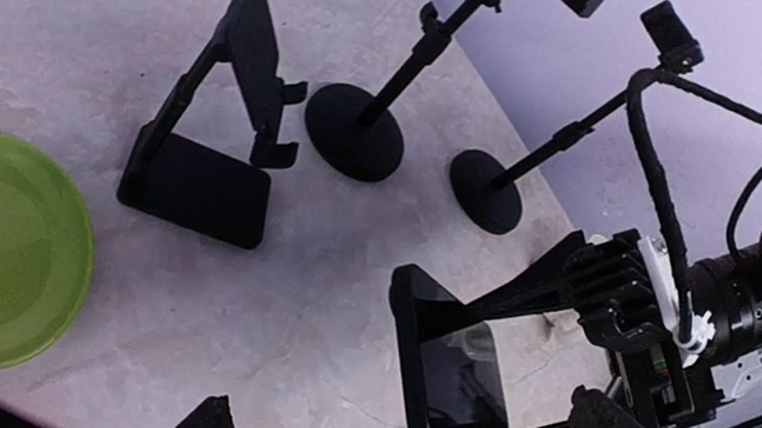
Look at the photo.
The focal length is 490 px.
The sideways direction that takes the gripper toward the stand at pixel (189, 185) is left.
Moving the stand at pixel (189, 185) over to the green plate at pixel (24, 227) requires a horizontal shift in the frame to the left.
